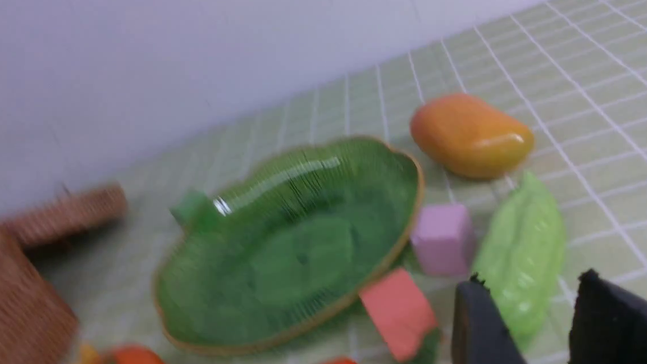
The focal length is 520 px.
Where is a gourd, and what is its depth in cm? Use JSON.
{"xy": [523, 253], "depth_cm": 29.5}
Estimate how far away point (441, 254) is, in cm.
36.1
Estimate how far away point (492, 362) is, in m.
0.083
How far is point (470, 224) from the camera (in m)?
0.371
